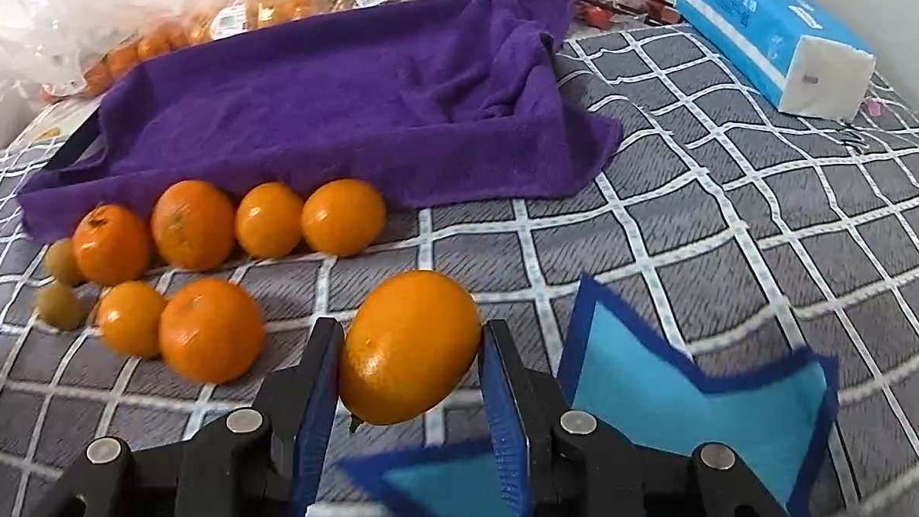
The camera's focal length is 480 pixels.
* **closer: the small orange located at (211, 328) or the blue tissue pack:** The small orange.
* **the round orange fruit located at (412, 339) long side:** 4.0 cm.
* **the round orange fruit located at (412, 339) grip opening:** 2.8 cm.
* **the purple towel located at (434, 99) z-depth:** 26.8 cm.
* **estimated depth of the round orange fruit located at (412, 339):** 10.1 cm.
